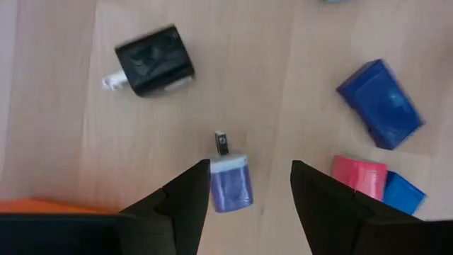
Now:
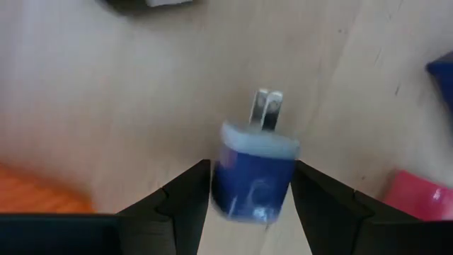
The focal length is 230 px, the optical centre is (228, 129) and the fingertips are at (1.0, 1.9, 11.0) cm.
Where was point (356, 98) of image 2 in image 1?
[298, 116]
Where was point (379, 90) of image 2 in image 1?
[310, 109]
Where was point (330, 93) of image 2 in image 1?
[282, 118]
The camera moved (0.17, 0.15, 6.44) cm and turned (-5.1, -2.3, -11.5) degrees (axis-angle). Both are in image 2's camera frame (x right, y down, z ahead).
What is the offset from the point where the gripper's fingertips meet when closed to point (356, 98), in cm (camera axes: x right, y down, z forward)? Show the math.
Same point in image 1: (298, 116)
Lens distortion: small
Corrected for the turn = (298, 116) rotated by (5.1, 2.3, 11.5) degrees = (312, 111)
Shift in x = 312 − 356 = -44 px
Pixels from centre = 312 − 228 = 84 px
Depth = (focal length × move right − pixels from centre × move ahead) ÷ shift = (230 × 0.17 − 84 × 6.44) ÷ (-44) = (39.1 − 540.96) ÷ (-44) = -501.86 ÷ (-44) = 11.4 cm
Right of the camera = (x − centre x) × depth ÷ focal length = (356 − 228) × 11.4 ÷ 230 = 6.3 cm
Down from the camera = (y − centre y) × depth ÷ focal length = (98 − 129) × 11.4 ÷ 230 = -1.5 cm
Offset = (right, down, depth) − fingertips = (6.3, -1.5, 11.4) − (1.0, 1.9, 11.0) = (5.3, -3.4, 0.4) cm
Between the fingers? no
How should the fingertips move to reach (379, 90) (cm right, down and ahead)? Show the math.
Same point in image 1: (310, 109)
Lens distortion: small
Corrected for the turn = (310, 109) rotated by (5.1, 2.3, 11.5) degrees = (326, 106)
Shift in x = 326 − 379 = -53 px
Pixels from centre = 326 − 228 = 98 px
Depth = (focal length × move right − pixels from centre × move ahead) ÷ shift = (230 × 0.17 − 98 × 6.44) ÷ (-53) = (39.1 − 631.12) ÷ (-53) = -592.02 ÷ (-53) = 11.2 cm
Right of the camera = (x − centre x) × depth ÷ focal length = (379 − 228) × 11.2 ÷ 230 = 7.4 cm
Down from the camera = (y − centre y) × depth ÷ focal length = (90 − 129) × 11.2 ÷ 230 = -1.9 cm
Offset = (right, down, depth) − fingertips = (7.4, -1.9, 11.2) − (1.0, 1.9, 11.0) = (6.4, -3.8, 0.2) cm
Between the fingers? no
